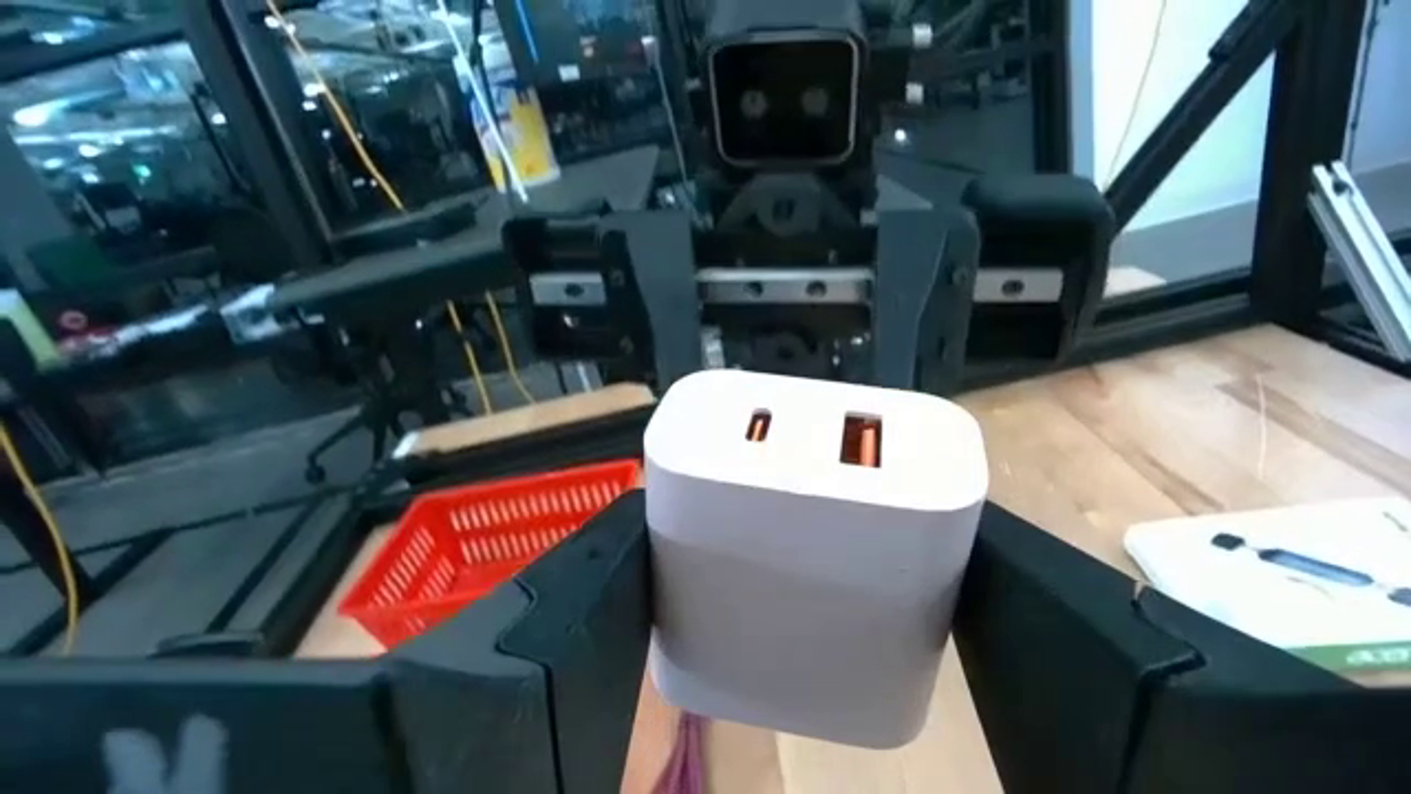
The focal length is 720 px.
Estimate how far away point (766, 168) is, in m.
0.232
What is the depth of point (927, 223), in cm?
19.8
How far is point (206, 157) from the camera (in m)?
2.932
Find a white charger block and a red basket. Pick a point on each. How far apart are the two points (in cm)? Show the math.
White charger block: pixel (810, 543), depth ≈ 8.6 cm
Red basket: pixel (477, 530), depth ≈ 47.1 cm
Gap in the image plane ≈ 18.0 cm
Depth gap = 47.1 − 8.6 = 38.5 cm
Total distance = √(gap in the image plane² + depth gap²) = √(18.0² + 38.5²) = 42.5 cm
